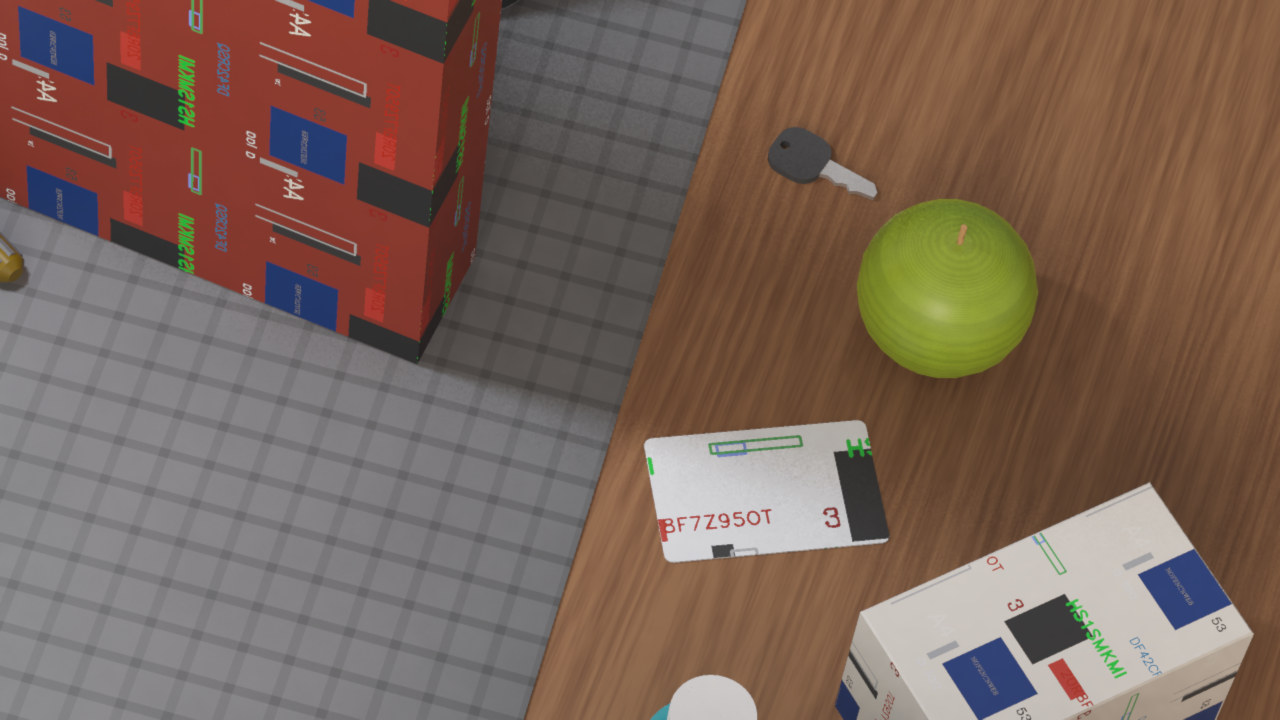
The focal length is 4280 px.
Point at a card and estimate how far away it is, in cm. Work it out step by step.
Position in the image: (765, 491)
Edges: (654, 501), (877, 480)
Size in pixels = sqrt((877 - 654)**2 + (501 - 480)**2) = 224 px
Real size ~ 8.6 cm
Depth = focal length * real size / size in pixels = 4280 * 8.6 / 224 = 164.3 cm
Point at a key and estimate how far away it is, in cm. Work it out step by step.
Position in the image: (813, 162)
Edges: (773, 142), (876, 194)
Size in pixels = sqrt((876 - 773)**2 + (194 - 142)**2) = 115 px
Real size ~ 4.7 cm
Depth = focal length * real size / size in pixels = 4280 * 4.7 / 115 = 174.9 cm
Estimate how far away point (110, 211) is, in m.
1.629
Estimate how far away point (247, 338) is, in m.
1.629
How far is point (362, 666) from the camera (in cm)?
155.8
